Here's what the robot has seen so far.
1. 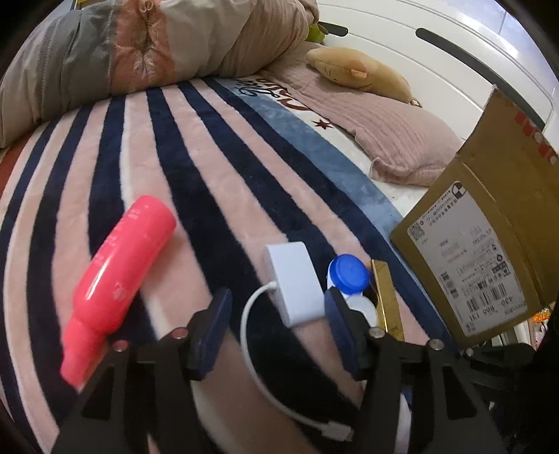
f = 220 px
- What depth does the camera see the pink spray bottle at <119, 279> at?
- about 8.2 centimetres
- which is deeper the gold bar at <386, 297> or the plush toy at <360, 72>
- the plush toy
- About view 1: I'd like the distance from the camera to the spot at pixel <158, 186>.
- about 15.4 centimetres
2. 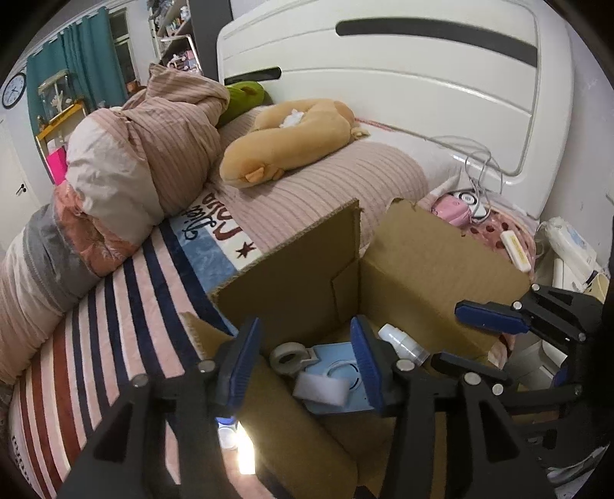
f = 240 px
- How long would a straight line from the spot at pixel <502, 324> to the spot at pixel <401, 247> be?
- about 10.9 centimetres
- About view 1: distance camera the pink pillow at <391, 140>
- about 25.7 centimetres
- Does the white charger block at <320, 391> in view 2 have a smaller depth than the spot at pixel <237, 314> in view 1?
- no
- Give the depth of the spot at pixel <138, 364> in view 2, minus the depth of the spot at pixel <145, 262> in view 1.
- 18.3 centimetres
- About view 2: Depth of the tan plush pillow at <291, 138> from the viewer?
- about 39.3 centimetres
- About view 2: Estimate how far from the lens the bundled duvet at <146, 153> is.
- about 37.1 centimetres
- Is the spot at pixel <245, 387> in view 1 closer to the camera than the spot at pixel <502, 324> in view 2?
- yes
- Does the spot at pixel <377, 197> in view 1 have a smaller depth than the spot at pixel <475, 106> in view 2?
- yes
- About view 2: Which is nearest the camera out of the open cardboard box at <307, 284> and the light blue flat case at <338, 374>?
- the open cardboard box
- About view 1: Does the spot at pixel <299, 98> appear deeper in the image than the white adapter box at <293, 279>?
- yes
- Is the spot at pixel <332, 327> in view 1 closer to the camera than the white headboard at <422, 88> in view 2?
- yes
